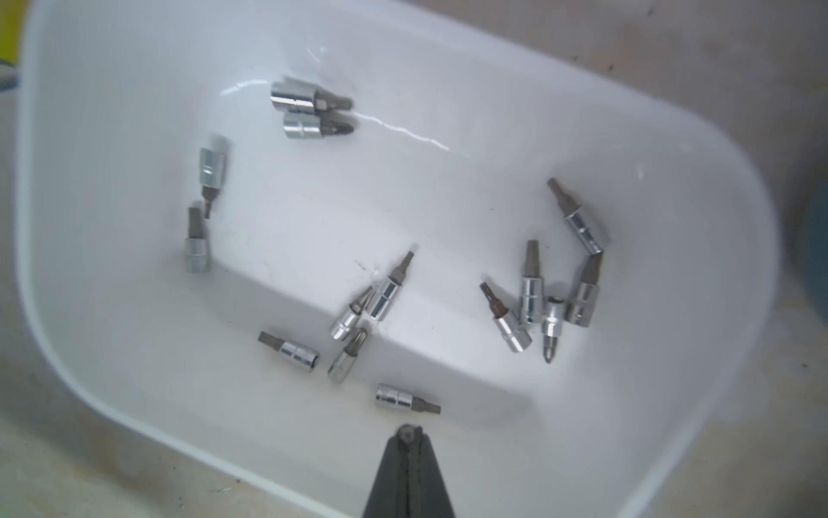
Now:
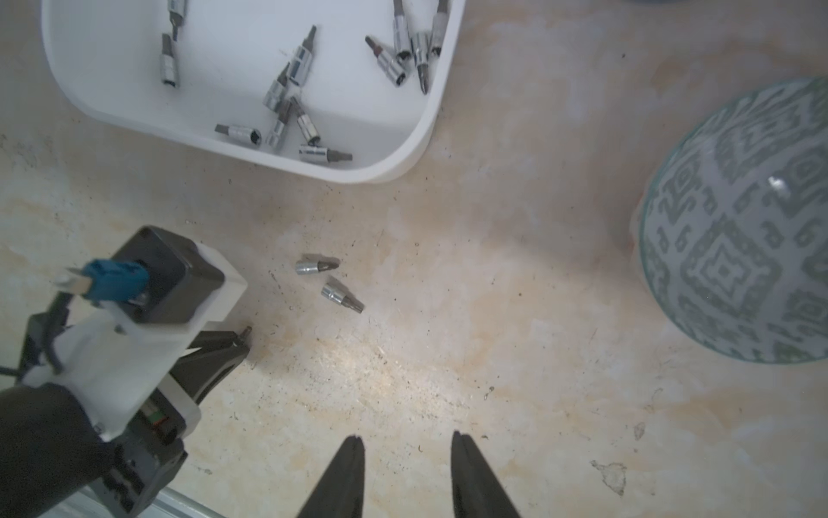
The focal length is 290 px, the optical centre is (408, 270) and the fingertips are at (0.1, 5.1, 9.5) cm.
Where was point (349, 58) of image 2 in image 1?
[455, 297]
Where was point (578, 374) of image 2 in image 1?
out of view
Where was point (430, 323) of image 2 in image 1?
out of view
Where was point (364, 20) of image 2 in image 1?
[480, 256]
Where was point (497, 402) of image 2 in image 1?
out of view
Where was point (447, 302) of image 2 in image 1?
out of view
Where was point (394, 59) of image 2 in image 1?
[519, 326]
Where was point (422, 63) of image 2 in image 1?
[552, 336]
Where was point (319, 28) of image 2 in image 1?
[416, 251]
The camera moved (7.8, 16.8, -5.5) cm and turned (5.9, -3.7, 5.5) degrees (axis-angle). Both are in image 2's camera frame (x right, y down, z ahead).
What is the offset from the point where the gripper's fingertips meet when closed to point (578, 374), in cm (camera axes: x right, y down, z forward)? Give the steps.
In image 1: out of view, so can't triangulate
Estimated depth: about 20.4 cm
Right of the camera: about 12.0 cm
Down from the camera: about 6.7 cm
Offset = (right, down, depth) - fingertips = (12.0, 6.7, 20.4) - (0.1, 5.1, 9.5) = (11.9, 1.6, 10.9) cm
Between the fingers? no
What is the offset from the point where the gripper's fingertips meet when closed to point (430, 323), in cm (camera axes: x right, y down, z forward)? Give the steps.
In image 1: out of view, so can't triangulate
Estimated depth: about 22.0 cm
Right of the camera: about 1.6 cm
Down from the camera: about 3.7 cm
Offset = (right, down, depth) - fingertips = (1.6, 3.7, 22.0) - (0.1, 5.1, 9.5) = (1.5, -1.4, 12.5) cm
Between the fingers? no
